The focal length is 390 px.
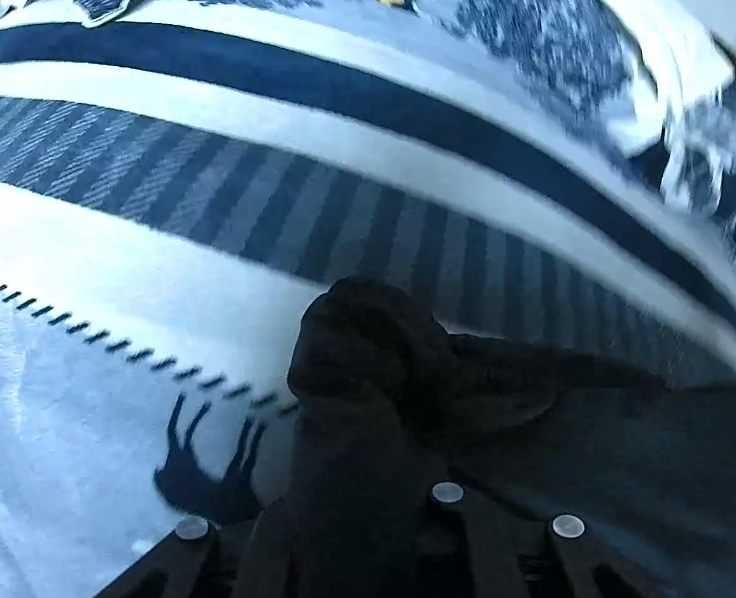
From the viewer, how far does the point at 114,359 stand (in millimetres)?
157

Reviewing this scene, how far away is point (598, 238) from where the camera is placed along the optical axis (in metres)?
0.345

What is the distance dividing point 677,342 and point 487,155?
0.292 m

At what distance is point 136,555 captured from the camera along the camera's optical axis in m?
0.118

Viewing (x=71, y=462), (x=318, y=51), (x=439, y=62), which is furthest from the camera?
(x=439, y=62)

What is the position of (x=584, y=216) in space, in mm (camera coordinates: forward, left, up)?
(353, -223, 87)

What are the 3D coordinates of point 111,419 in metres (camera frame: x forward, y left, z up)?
(0.143, 0.117, -0.053)

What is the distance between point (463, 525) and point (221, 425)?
0.409ft

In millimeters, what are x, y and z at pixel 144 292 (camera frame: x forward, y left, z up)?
(178, 115, 4)

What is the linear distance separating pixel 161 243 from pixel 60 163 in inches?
4.53

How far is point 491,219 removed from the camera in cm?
29.1

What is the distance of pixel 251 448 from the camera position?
162 millimetres

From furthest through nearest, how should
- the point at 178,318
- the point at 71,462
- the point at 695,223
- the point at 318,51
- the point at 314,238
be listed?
1. the point at 695,223
2. the point at 318,51
3. the point at 314,238
4. the point at 178,318
5. the point at 71,462

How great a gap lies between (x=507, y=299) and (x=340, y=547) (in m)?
0.216

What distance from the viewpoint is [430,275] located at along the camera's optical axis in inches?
9.57

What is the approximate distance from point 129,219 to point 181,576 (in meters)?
0.201

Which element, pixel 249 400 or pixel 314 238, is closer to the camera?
pixel 249 400

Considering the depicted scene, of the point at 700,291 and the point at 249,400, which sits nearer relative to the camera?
the point at 249,400

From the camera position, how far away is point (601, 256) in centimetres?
33.1

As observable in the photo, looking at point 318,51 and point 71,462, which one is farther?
point 318,51

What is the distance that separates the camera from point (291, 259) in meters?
0.216

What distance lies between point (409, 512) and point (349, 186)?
0.709ft

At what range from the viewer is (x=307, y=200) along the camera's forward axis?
24.0 cm
